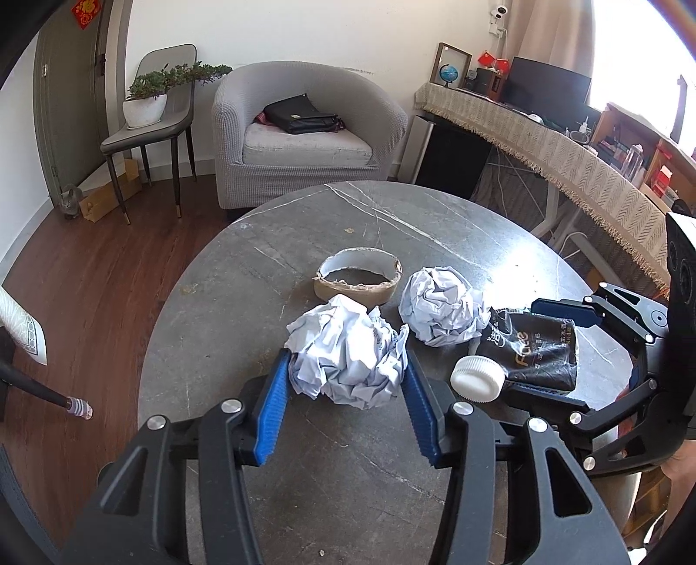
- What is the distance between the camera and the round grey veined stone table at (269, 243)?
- 0.200 metres
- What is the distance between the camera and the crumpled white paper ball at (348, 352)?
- 0.107 metres
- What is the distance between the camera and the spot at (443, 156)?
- 1.312 metres
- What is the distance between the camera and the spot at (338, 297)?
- 0.128 metres
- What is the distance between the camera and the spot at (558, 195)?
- 0.801 metres
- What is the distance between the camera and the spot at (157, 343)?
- 0.126 metres
